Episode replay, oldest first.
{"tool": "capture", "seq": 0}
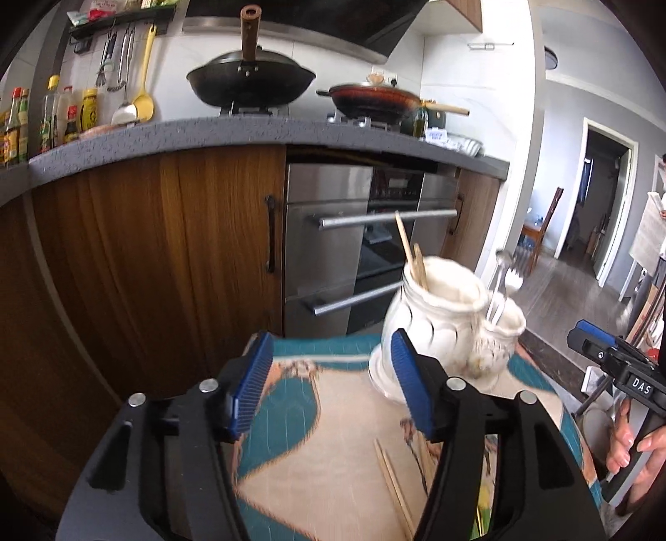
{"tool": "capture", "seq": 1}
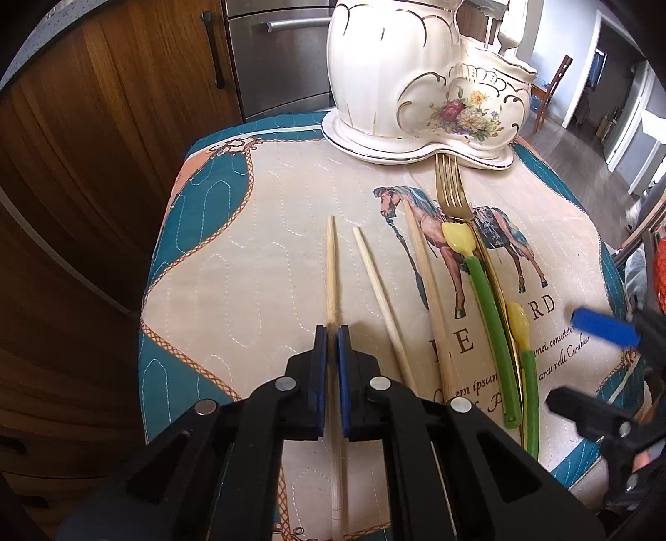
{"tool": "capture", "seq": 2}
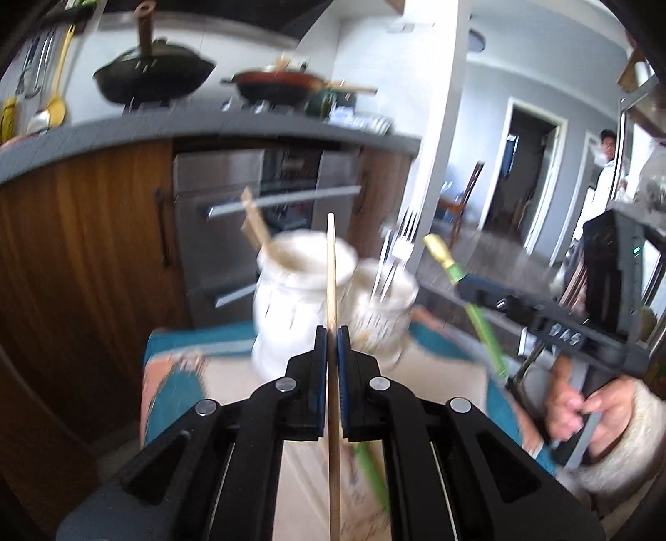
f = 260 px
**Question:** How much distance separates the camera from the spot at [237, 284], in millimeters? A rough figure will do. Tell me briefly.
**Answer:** Somewhere near 592 mm.

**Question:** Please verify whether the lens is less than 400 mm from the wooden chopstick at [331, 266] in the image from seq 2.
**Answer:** yes

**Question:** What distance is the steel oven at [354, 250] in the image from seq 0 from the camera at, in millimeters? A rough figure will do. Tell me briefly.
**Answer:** 600 mm, roughly.

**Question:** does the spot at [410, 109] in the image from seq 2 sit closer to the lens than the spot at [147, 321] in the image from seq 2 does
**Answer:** no

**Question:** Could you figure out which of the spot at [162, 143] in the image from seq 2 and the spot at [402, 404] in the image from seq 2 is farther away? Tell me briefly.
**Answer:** It's the spot at [162, 143] in the image from seq 2.

